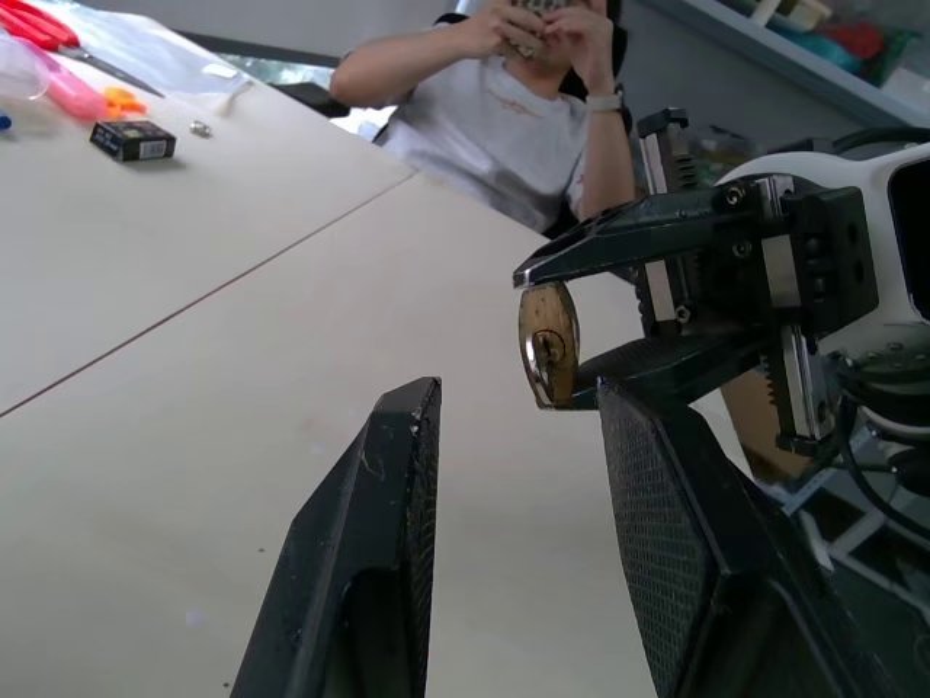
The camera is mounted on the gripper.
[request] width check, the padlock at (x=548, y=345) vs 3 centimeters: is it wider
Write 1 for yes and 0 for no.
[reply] 0
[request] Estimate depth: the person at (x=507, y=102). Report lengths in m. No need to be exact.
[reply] It's 0.99 meters away.
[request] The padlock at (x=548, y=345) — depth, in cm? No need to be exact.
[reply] Roughly 12 centimeters from the viewpoint.
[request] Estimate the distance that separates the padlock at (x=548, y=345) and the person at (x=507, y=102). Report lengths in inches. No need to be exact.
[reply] Somewhere around 38 inches.
